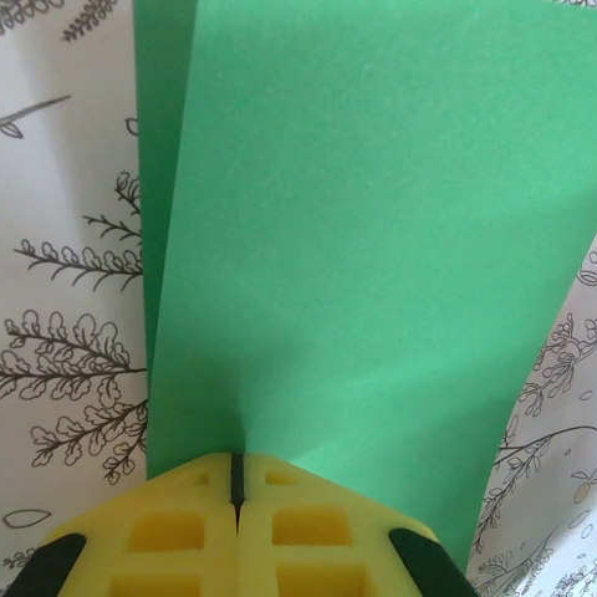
Along the viewing direction, how far away is the green paper at column 399, row 164?
[A] 1.3 centimeters [B] 2.4 centimeters [C] 8.5 centimeters [D] 4.5 centimeters
Answer:
C
The green paper at column 399, row 164 sideways from the fingers: how far?
[A] right by 2.8 centimeters [B] left by 2.8 centimeters
Answer:
A
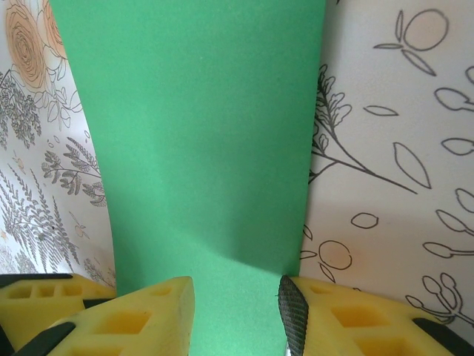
Along the viewing direction, how far away is the paper at column 389, row 228?
[A] 1.8 centimeters [B] 13.2 centimeters [C] 3.5 centimeters [D] 6.8 centimeters
Answer:
D
The green sheet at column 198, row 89 sideways from the fingers: how far?
Answer:
left by 1.3 centimeters
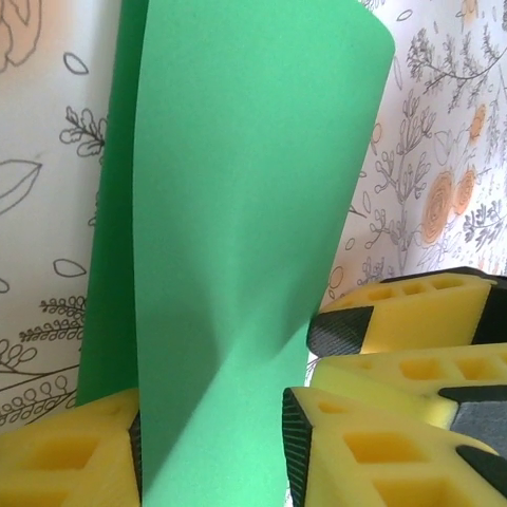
Along the viewing direction, how far away is the green paper at column 260, row 92?
[A] 18.8 centimeters [B] 5.1 centimeters [C] 9.8 centimeters [D] 36.0 centimeters
Answer:
C
The green paper at column 260, row 92 sideways from the fingers: how far?
Answer:
right by 0.9 centimeters
